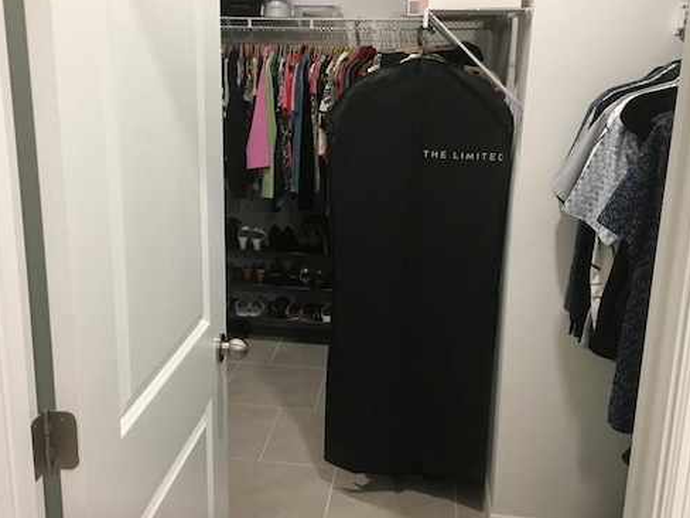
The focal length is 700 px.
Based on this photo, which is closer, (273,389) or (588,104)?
(588,104)

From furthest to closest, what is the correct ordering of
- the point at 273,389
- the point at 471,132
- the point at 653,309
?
the point at 273,389 > the point at 471,132 > the point at 653,309

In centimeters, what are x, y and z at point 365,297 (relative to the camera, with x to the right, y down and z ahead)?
(7, 13, 244)

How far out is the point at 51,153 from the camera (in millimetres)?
813

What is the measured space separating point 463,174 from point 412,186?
170 mm

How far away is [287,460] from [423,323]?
0.89 m

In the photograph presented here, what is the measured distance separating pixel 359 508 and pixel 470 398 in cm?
58

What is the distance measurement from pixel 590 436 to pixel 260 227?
7.78ft

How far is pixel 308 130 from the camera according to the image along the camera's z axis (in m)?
3.53

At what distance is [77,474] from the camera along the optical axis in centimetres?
94

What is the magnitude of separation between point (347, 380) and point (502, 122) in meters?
1.04

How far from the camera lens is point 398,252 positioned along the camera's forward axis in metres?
2.39

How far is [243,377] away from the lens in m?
3.61

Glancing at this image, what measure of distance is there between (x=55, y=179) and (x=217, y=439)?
3.08 ft

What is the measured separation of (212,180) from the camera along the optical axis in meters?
1.44

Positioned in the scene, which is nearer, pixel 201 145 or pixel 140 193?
pixel 140 193

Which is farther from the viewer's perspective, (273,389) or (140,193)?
(273,389)

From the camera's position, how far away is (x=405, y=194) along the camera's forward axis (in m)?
2.35

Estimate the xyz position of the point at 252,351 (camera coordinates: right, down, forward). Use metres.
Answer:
(-0.52, 0.52, 3.94)

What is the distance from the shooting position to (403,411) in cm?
256

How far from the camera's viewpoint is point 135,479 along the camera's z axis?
112cm

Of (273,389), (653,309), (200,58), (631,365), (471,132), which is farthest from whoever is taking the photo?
(273,389)

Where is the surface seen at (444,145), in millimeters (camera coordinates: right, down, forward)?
(324, -372, 2287)
